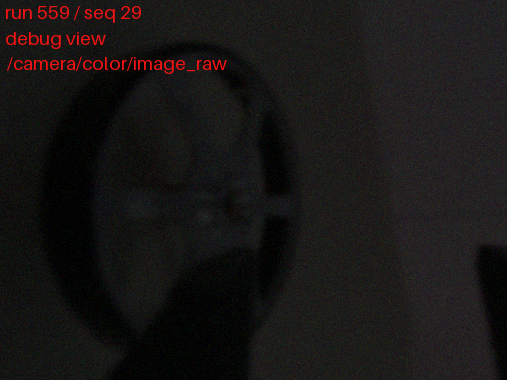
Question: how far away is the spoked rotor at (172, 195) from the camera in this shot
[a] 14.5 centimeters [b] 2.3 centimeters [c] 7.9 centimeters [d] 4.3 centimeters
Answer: a

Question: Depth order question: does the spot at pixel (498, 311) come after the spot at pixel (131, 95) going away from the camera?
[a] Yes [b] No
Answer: b

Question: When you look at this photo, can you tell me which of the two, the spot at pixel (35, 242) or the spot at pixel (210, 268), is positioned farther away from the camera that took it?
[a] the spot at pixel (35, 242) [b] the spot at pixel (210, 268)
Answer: a

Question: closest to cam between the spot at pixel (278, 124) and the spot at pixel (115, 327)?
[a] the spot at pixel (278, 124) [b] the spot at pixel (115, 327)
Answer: b

